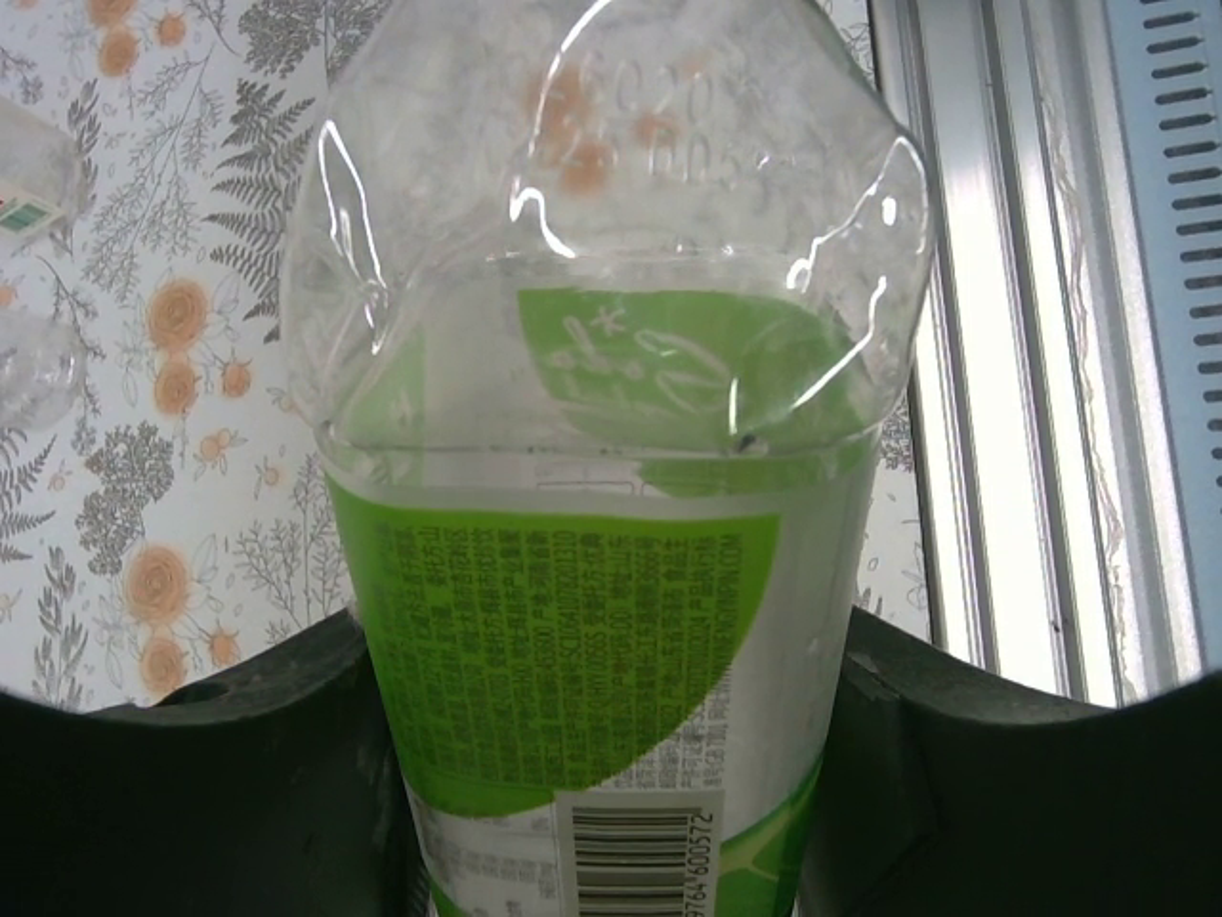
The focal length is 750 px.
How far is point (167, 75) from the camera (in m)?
0.432
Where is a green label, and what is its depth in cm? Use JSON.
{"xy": [545, 648], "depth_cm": 6.6}
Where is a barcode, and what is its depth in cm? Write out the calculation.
Location: (638, 860)
Endpoints: (566, 854), (716, 854)
Size in pixels = 716 − 566 = 150 px
True size ≈ 1.6 cm
Depth = focal length × true size ÷ size in pixels = 750 × 1.6 ÷ 150 = 8.0 cm
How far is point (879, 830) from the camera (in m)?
0.071
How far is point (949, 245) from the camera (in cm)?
31.3
